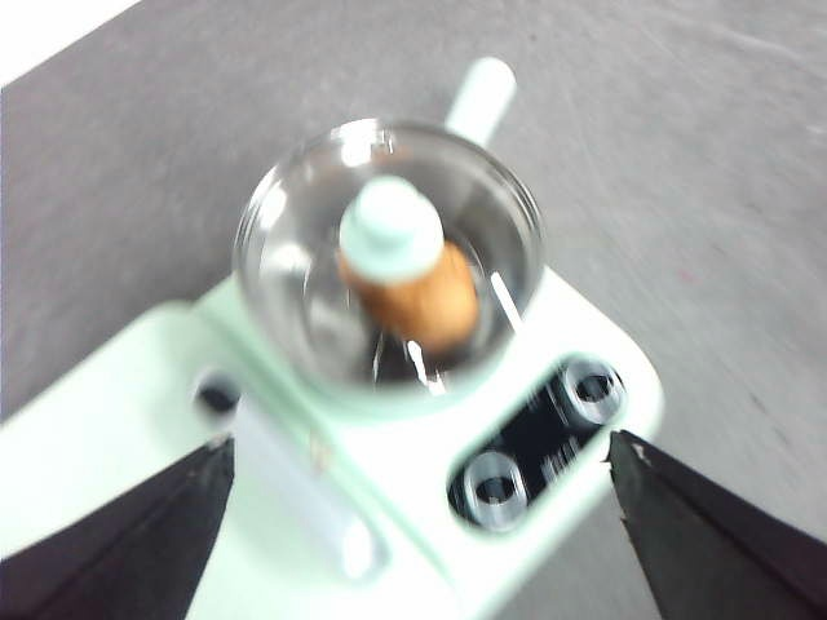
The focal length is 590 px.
Relative to the jaws and in their own frame, the knob at (388, 230) is 0.7 in to the left, 0.5 in up and 6.1 in forward.
The along-axis distance from the fingertips to the tan potato at (427, 299) works out to 7.0 in.
